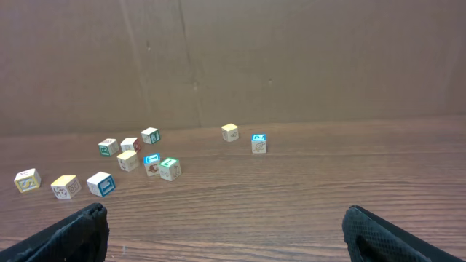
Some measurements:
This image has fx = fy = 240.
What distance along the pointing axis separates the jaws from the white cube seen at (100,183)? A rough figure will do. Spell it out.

twenty-six centimetres

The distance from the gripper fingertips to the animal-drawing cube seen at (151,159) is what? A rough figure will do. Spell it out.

thirty-nine centimetres

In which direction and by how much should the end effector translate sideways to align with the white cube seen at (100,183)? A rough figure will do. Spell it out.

twenty-three centimetres left

